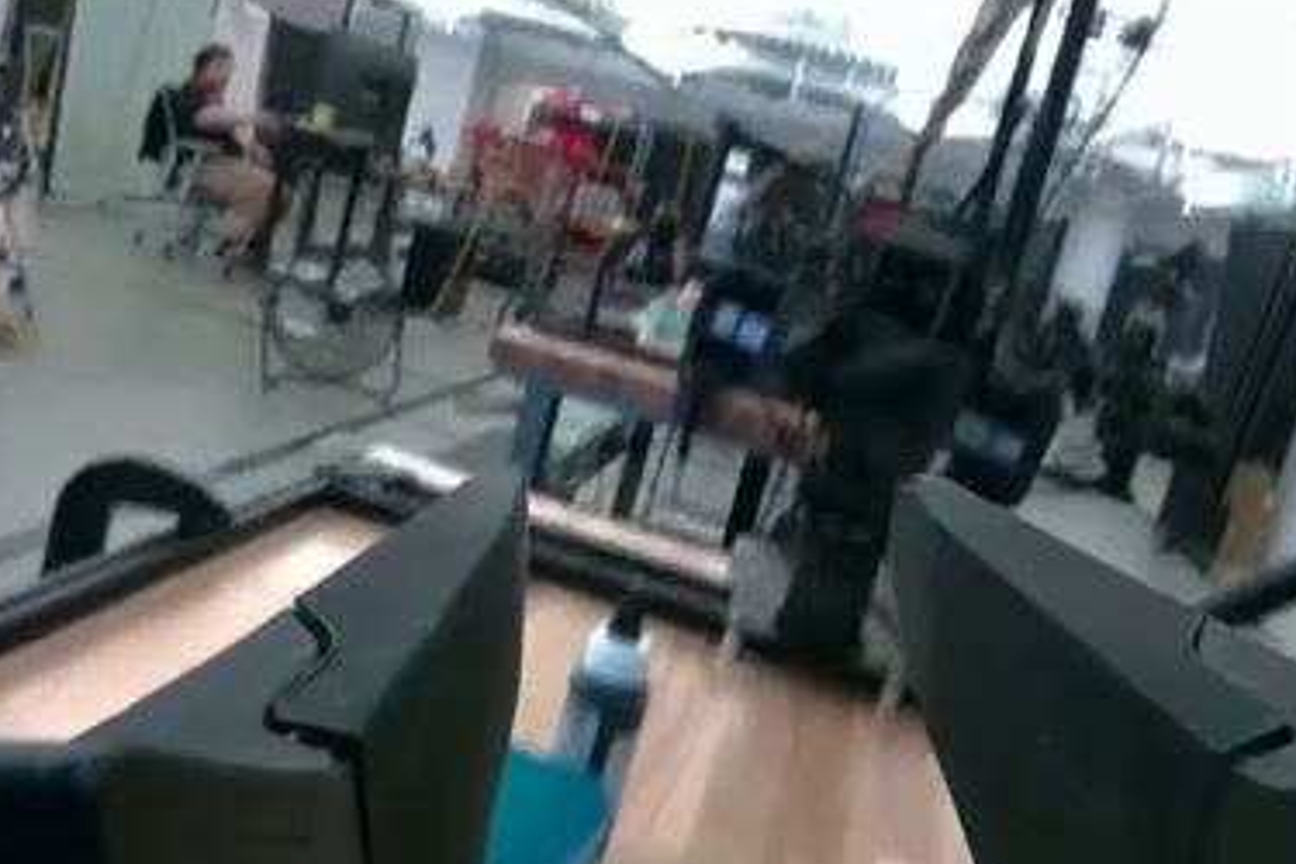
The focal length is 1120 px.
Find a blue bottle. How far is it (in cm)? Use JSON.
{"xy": [609, 686], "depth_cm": 46.7}
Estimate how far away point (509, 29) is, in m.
5.015
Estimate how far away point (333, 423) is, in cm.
412.5
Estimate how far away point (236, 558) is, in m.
0.684
